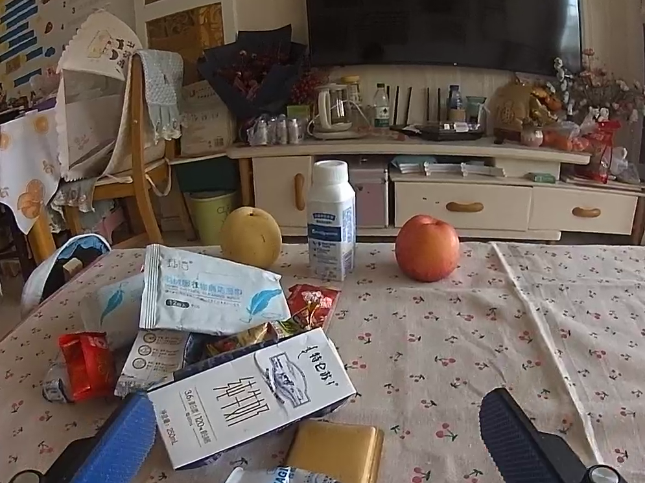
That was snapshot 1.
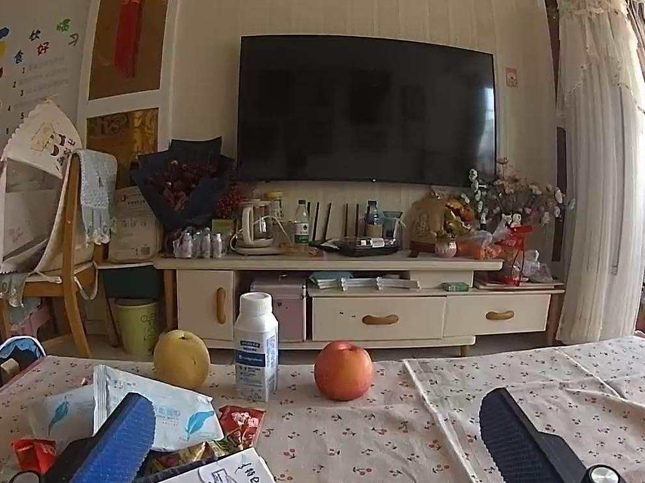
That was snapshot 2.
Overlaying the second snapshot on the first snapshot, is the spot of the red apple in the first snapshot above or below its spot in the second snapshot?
Above.
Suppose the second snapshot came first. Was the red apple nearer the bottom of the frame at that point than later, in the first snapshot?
Yes.
